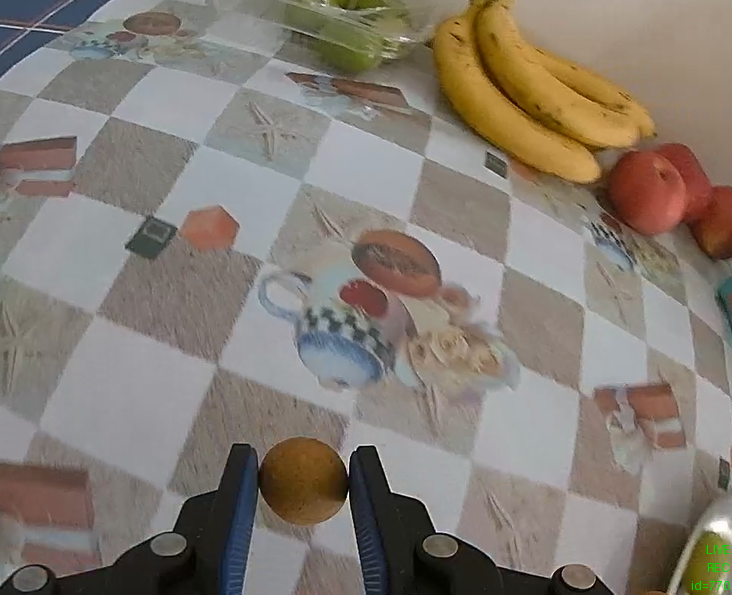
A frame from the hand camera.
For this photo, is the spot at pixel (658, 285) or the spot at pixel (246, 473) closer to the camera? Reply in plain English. The spot at pixel (246, 473) is in front.
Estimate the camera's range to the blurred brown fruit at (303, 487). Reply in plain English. 109 mm or so.
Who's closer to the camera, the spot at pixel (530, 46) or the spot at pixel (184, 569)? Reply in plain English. The spot at pixel (184, 569).
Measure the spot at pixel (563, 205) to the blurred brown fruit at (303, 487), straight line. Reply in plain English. It's about 298 mm.
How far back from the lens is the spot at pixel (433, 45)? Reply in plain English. That's 316 mm.
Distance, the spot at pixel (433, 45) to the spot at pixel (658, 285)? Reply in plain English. ~258 mm
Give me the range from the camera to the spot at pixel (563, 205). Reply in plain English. Roughly 326 mm.
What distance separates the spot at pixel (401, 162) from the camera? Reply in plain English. That's 291 mm.
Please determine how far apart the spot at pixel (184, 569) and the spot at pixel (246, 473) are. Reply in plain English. I get 34 mm.
